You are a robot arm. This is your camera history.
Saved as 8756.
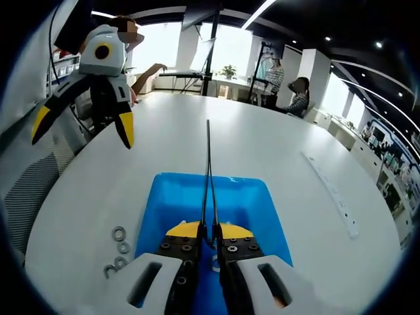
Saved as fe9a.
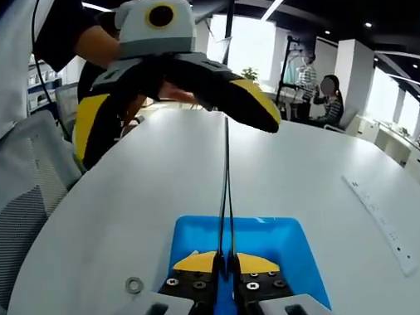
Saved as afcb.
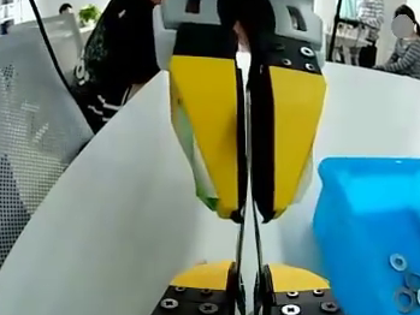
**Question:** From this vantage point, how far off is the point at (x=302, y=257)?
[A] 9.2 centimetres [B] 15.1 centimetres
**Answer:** [B] 15.1 centimetres

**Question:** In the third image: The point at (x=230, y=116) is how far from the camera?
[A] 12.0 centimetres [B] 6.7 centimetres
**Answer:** [B] 6.7 centimetres

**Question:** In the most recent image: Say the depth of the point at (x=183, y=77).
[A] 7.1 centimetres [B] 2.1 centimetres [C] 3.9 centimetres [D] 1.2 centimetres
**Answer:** [A] 7.1 centimetres

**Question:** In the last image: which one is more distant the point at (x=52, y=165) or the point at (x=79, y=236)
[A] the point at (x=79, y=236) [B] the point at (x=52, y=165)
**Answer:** [B] the point at (x=52, y=165)

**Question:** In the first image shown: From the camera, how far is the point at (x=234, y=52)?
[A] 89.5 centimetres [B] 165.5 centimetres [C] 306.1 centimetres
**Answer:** [C] 306.1 centimetres

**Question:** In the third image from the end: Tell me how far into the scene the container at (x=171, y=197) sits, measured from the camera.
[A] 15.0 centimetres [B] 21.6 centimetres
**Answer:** [A] 15.0 centimetres

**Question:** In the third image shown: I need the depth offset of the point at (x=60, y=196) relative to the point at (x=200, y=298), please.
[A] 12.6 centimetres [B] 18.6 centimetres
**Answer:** [A] 12.6 centimetres

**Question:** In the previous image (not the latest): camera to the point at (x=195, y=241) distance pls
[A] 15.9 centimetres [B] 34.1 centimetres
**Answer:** [A] 15.9 centimetres

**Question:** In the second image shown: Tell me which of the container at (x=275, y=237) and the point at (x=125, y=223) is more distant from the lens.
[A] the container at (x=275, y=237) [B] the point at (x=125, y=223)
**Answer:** [B] the point at (x=125, y=223)

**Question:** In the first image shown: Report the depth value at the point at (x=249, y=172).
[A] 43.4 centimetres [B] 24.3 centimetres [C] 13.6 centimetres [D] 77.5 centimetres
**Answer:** [B] 24.3 centimetres

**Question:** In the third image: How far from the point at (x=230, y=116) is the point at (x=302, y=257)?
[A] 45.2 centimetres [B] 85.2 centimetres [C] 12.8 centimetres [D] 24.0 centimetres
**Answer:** [C] 12.8 centimetres

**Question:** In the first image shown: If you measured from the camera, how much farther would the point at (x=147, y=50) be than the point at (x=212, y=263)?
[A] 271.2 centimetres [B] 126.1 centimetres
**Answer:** [A] 271.2 centimetres

